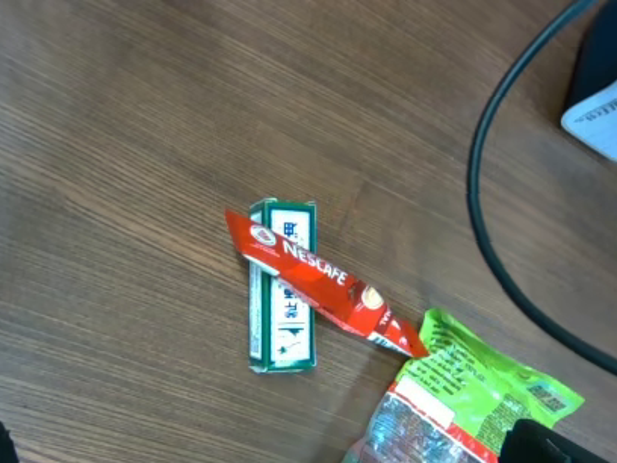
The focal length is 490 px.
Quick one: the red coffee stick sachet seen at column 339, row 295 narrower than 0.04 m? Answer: Yep.
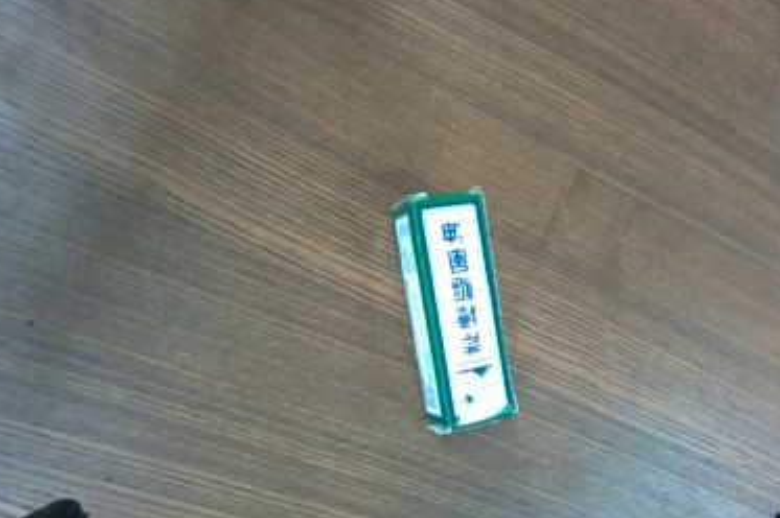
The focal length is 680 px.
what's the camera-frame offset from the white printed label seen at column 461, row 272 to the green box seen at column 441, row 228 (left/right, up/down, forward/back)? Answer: Left: 0.008 m / up: 0.017 m / back: 0.002 m.
